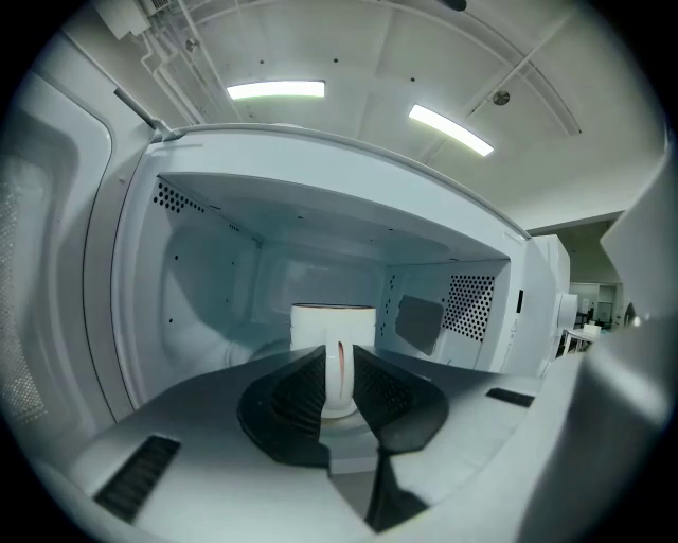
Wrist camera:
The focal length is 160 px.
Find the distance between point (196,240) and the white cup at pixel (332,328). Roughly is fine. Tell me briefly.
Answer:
Straight line: 152 mm.
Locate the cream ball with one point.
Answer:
I'd need a view that shows the cream ball, and this one doesn't.
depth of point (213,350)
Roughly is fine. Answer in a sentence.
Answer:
Point (213,350) sits about 166 mm away.
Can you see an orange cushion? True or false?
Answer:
False.
